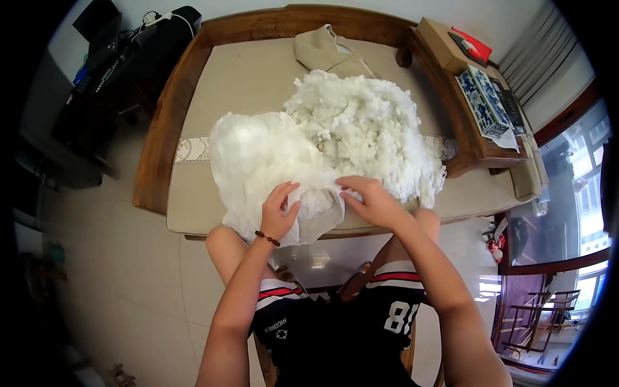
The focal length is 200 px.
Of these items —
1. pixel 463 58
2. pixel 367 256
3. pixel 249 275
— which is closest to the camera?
pixel 249 275

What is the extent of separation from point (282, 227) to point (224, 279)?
0.696ft

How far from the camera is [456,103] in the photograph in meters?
0.50

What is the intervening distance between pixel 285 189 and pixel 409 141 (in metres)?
0.36

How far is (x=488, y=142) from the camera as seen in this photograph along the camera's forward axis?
44.5 centimetres

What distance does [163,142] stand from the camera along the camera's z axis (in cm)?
50.0

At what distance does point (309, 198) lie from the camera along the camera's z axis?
1.765 ft

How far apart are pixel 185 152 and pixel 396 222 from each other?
2.235ft

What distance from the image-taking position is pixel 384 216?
35.2 centimetres

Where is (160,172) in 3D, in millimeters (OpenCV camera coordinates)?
(-494, -54, 492)

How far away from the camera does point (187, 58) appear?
0.54 m

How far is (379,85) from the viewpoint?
0.38 metres

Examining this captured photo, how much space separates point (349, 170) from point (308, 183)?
12.0cm

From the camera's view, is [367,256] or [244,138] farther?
[367,256]

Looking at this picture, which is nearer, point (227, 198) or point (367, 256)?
point (227, 198)

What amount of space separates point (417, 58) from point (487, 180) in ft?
2.15

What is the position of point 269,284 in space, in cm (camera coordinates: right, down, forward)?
(-11.2, 23.7, 44.4)

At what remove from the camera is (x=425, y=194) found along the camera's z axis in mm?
552

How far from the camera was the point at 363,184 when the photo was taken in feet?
1.20

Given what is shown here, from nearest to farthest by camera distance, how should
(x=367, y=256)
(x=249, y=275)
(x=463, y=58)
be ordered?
(x=249, y=275), (x=463, y=58), (x=367, y=256)

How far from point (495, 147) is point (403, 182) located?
0.40m

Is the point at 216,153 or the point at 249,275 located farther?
the point at 216,153

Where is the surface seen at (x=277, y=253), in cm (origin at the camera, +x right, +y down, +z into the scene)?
(-21.3, 36.8, 107.6)
